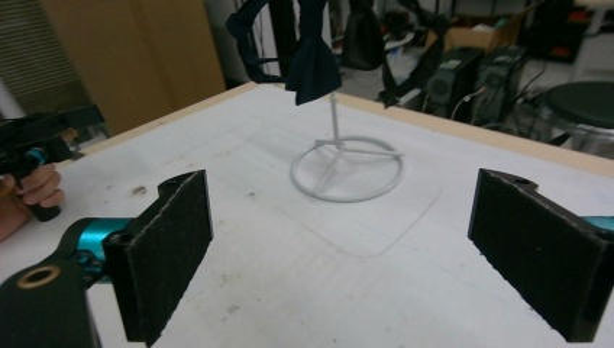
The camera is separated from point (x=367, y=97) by 2.2 m.
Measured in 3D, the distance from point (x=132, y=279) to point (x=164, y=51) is 2.1 m.
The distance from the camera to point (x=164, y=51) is 1.8 m.
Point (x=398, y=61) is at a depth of 2.6 m.
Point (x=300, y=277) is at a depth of 0.3 m.
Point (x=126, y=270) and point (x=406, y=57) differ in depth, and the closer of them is point (x=126, y=270).
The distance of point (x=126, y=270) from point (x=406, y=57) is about 2.9 m.
